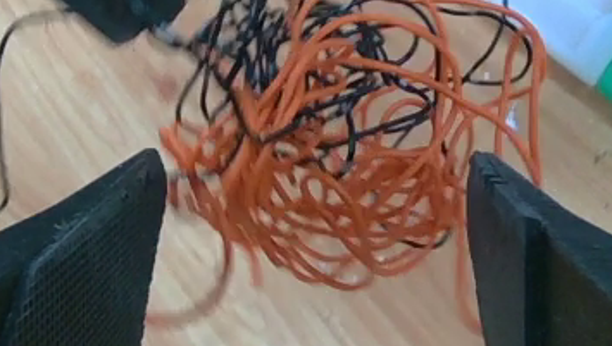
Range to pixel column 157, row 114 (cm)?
Maybe 38.2 cm.
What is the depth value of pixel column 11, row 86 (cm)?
Close to 40.6 cm.
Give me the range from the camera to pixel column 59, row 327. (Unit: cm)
Close to 9.9 cm.
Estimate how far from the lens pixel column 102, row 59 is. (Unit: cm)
40.1 cm.
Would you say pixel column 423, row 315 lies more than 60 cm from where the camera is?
No
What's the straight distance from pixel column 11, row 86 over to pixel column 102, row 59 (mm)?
Around 52 mm, point to point.
